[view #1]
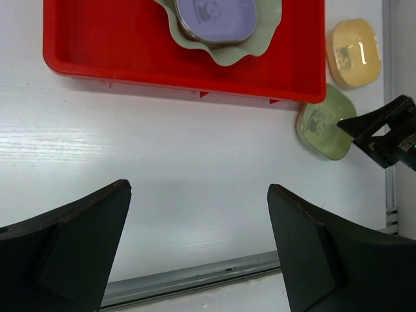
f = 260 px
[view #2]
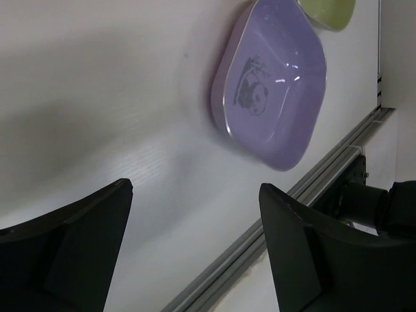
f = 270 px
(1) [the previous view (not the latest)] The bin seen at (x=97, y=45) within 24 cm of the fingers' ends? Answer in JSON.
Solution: {"estimate": false}
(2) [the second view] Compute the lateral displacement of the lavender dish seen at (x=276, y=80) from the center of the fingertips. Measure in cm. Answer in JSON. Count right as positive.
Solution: {"right_cm": 8.2}
